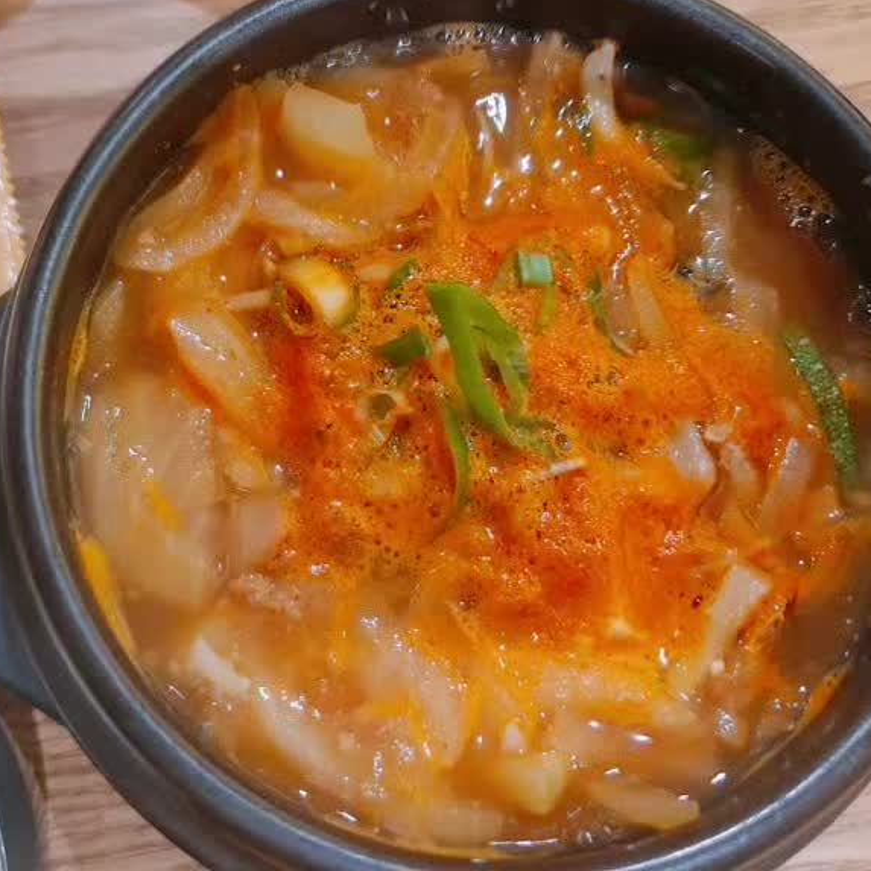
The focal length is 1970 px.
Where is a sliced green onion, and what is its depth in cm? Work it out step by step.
Location: (481, 348)
Opposite edges: (450, 283), (525, 447)
Span in the image = sqrt((525 - 450)**2 + (447 - 283)**2) = 180 px
Physical span ~ 3.0 cm
Distance from the camera = focal length * physical span / span in the image = 1970 * 3.0 / 180 = 32.8 cm
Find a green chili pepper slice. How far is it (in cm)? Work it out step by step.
Location: (826, 402)
Opposite edges: (797, 332), (855, 478)
Span in the image = sqrt((855 - 797)**2 + (478 - 332)**2) = 157 px
Physical span ~ 2.6 cm
Distance from the camera = focal length * physical span / span in the image = 1970 * 2.6 / 157 = 32.6 cm
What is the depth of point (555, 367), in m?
0.33
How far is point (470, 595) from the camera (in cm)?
32.1
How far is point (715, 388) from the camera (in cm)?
33.1
